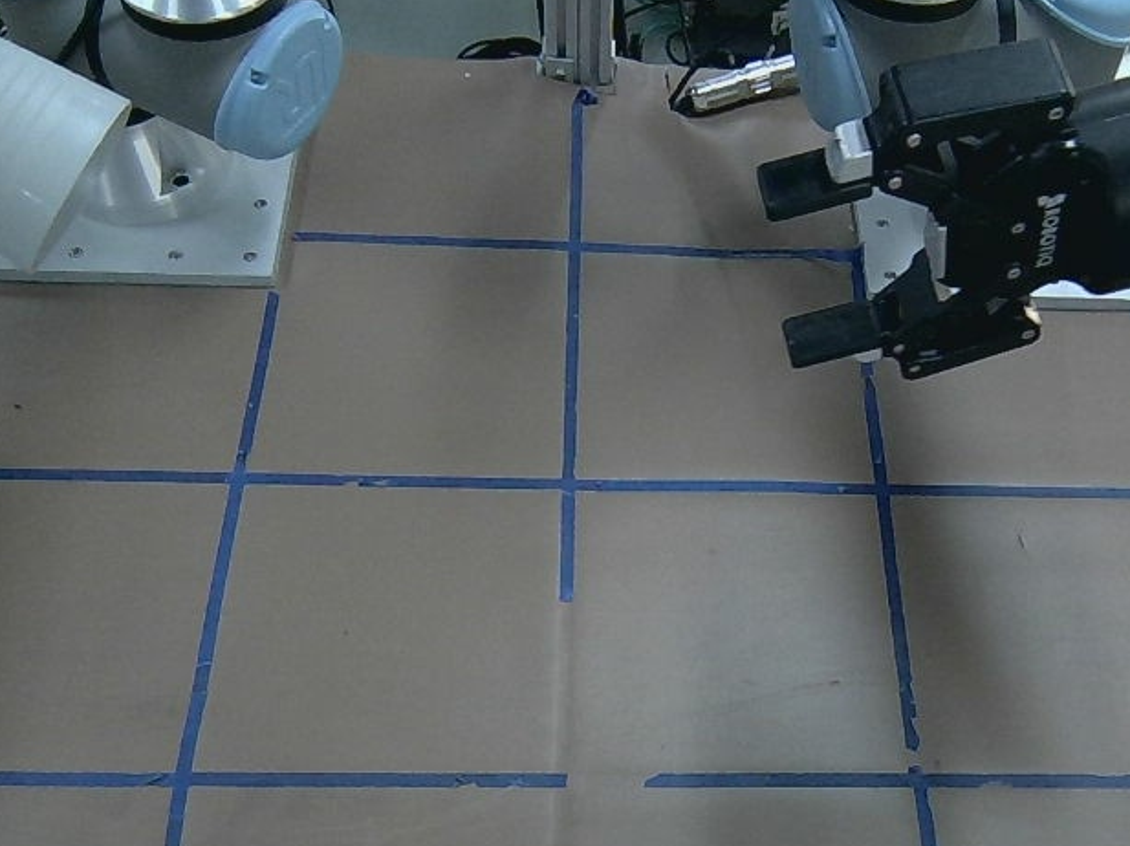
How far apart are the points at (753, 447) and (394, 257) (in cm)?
35.2
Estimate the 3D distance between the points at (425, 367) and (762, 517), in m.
0.299
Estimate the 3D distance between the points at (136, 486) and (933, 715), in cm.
60.6
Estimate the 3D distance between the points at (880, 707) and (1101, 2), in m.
0.531
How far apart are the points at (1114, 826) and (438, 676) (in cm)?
47.0
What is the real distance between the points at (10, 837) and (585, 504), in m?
0.446
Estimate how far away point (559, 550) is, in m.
0.940
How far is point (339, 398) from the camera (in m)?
0.999
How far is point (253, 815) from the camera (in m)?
0.831
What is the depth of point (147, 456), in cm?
96.2
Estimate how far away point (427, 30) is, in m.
2.260
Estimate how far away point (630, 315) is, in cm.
105.8
